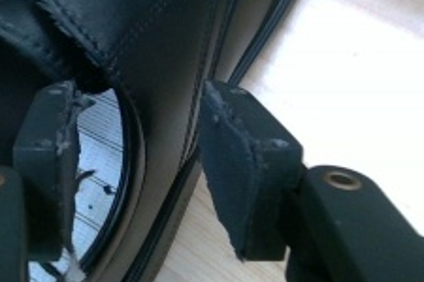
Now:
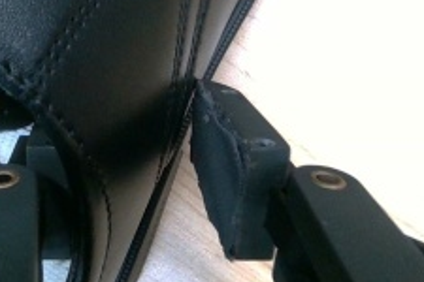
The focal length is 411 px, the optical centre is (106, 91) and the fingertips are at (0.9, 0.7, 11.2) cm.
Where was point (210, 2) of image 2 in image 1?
[227, 33]
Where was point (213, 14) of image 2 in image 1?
[230, 43]
